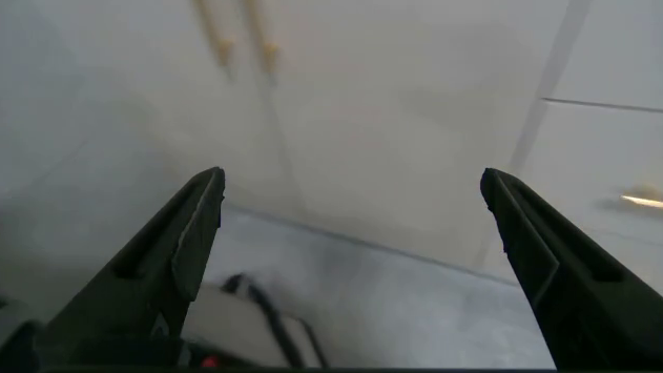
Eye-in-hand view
**Question:** Compute the depth difference, pixel (415, 284) minus pixel (239, 324). I need it in cm.
**Answer:** approximately 22.3 cm

**Question:** Is the distance from the camera to pixel (401, 283) smaller than the distance from the camera to pixel (646, 245)? True or false?
**Answer:** false

**Question:** I need the actual distance from pixel (247, 55) to pixel (254, 270), not the on-screen one. I need it in cm.
**Answer:** approximately 60.5 cm

**Question:** Taking 69 cm as the threshold, is pixel (247, 55) beyond it from the camera? True or false?
**Answer:** false

**Question:** What's the distance between pixel (106, 32) and pixel (415, 284)? I need it in cm.
**Answer:** approximately 78.1 cm

**Question:** Check which of pixel (254, 270) and pixel (106, 32) is farther from the camera.
**Answer:** pixel (254, 270)

**Question:** Give me the direct distance from pixel (401, 283) to pixel (239, 324). I need it in cm.
**Answer:** approximately 40.0 cm

